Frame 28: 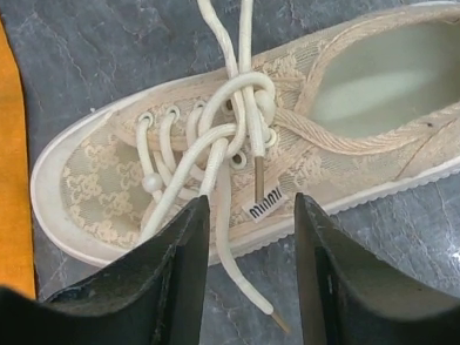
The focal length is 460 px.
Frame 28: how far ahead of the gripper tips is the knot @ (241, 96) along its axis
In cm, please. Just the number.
4.9

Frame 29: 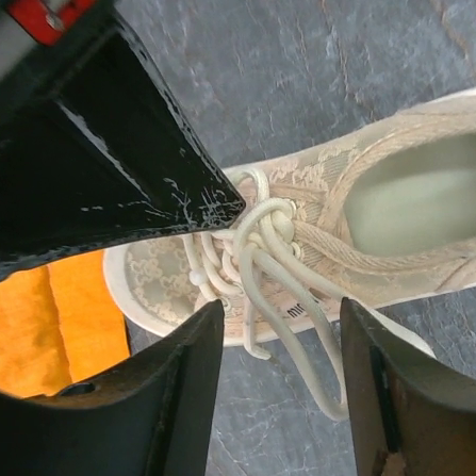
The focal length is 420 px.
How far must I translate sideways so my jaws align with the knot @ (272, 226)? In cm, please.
0.3 left

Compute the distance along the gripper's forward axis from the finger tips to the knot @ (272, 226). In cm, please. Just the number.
2.5

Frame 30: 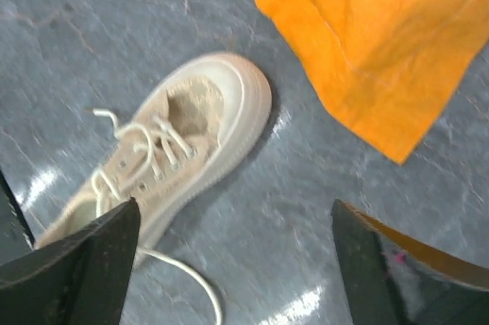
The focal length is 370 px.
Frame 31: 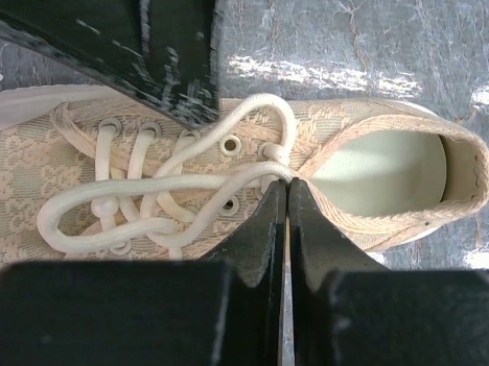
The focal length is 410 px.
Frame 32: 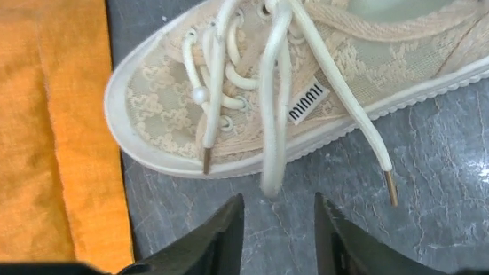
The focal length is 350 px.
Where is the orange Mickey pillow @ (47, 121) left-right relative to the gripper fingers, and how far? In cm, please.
17.0 left

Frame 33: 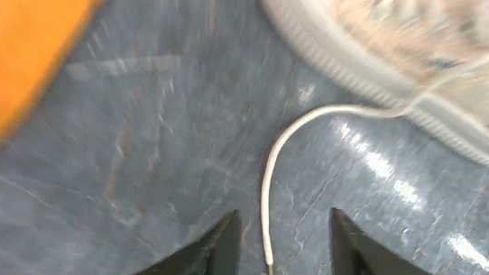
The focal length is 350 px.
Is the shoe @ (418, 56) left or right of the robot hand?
right

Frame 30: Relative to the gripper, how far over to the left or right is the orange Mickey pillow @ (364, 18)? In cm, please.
9.3 right

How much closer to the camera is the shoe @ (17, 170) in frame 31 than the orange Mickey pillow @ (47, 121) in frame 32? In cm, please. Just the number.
9.2

